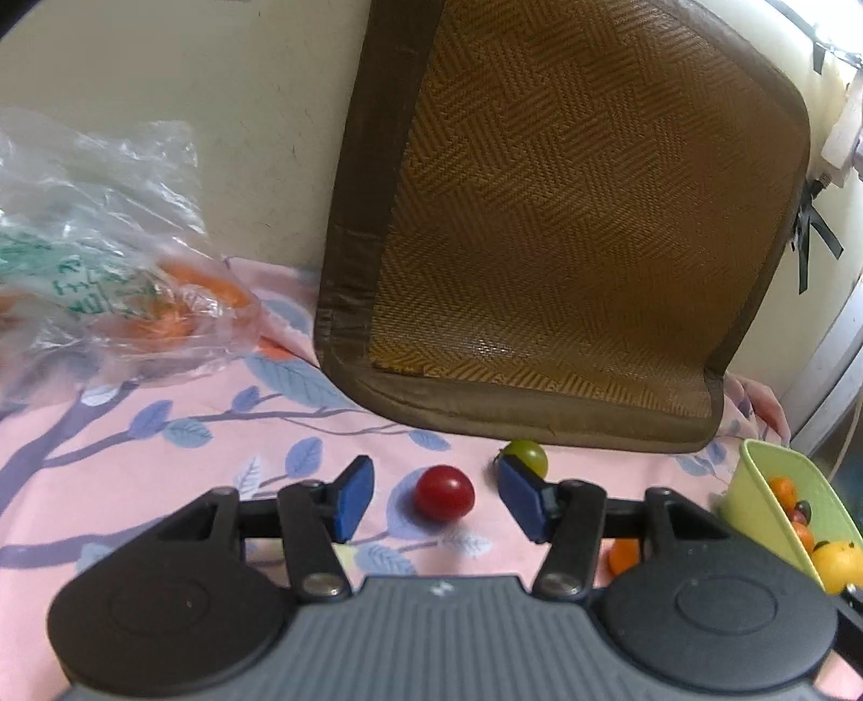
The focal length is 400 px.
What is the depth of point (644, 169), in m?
0.22
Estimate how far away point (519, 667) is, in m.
0.04
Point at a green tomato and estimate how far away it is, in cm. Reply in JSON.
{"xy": [532, 448], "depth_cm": 19.7}
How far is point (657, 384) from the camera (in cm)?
31.5
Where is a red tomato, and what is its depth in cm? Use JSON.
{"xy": [445, 495], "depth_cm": 16.2}
